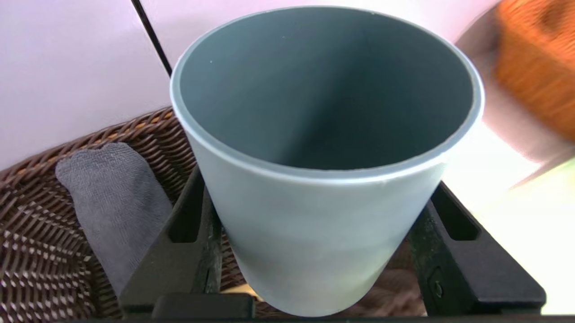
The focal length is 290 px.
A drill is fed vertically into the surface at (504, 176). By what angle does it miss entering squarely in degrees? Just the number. 0
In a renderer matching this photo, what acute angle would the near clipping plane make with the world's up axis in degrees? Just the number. 58
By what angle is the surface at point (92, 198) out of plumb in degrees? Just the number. 71
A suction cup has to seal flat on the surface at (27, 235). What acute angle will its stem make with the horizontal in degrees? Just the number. 14
